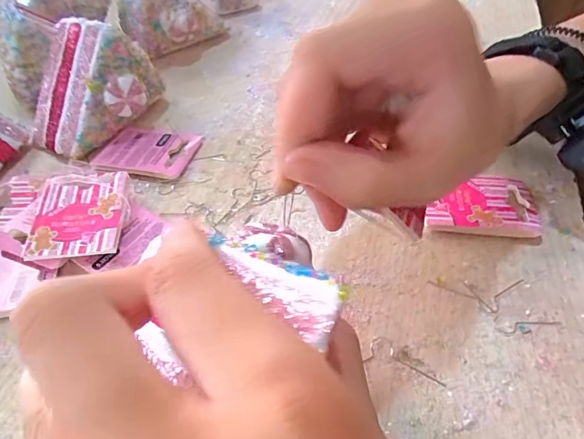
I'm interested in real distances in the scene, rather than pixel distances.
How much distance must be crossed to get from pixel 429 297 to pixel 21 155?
0.891 feet

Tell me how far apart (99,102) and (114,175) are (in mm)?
60

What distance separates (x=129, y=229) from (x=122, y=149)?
0.075 m

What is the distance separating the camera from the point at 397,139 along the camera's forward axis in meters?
0.159

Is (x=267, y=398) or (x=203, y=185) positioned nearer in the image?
(x=267, y=398)

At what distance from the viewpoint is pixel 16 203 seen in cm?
24.5

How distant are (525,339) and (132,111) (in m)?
0.263

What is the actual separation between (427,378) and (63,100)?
0.269m

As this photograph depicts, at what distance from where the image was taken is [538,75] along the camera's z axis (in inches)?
8.21

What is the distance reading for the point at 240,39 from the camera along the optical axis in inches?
15.56

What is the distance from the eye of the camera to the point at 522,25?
414 mm

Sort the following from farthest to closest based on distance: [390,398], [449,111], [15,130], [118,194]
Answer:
[15,130] → [118,194] → [390,398] → [449,111]

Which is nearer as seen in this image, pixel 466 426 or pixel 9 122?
pixel 466 426

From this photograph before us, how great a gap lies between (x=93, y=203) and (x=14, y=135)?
10.5 centimetres

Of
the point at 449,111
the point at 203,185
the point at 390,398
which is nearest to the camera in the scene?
the point at 449,111

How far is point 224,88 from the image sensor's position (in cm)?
33.5

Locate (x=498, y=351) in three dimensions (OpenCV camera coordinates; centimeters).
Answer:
(8.9, 5.7, 18.1)

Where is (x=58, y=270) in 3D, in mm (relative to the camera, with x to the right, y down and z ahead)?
(-119, 26, 214)

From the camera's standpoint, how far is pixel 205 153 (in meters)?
0.279

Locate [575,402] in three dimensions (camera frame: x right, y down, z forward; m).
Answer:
(0.111, 0.071, 0.165)

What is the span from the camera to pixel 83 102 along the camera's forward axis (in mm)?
267

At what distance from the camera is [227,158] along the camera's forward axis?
27.7cm

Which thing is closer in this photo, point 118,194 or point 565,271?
point 565,271
